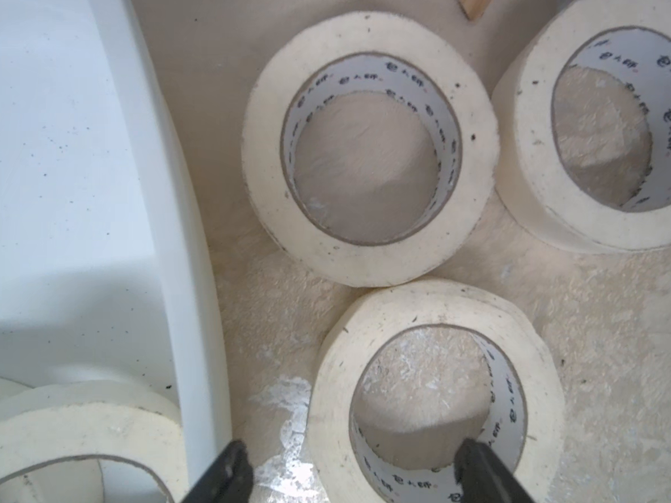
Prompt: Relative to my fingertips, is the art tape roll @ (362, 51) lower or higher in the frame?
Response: The art tape roll @ (362, 51) is higher in the frame.

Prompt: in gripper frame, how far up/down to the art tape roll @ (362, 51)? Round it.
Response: For the arm to point straight at the art tape roll @ (362, 51), its up/down shift in the gripper's frame is 0.09 m up.

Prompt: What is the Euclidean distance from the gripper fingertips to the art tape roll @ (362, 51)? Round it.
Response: From the end effector fingertips to the art tape roll @ (362, 51) it is 0.15 m.

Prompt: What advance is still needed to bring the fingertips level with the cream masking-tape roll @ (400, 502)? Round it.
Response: Ignoring sideways offset, the cream masking-tape roll @ (400, 502) is ahead of the fingertips along the tool axis by 0.05 m.

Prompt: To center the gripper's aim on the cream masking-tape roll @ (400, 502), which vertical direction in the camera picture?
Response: Pointing the TCP at the cream masking-tape roll @ (400, 502) means moving it in the image down.

